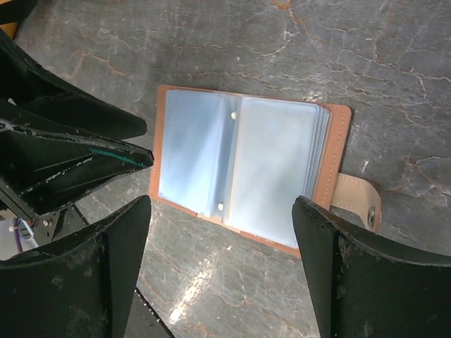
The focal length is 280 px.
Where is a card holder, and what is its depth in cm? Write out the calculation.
Position in the image: (237, 155)
Edges: (259, 240), (275, 98)
Size in pixels = √((275 - 259)² + (240 - 98)²) = 143 px
True size ≈ 10.2 cm
Distance = focal length × true size / size in pixels = 280 × 10.2 / 143 = 20.0 cm
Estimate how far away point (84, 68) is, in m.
0.312
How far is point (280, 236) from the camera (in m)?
0.191
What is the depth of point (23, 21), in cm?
38.0
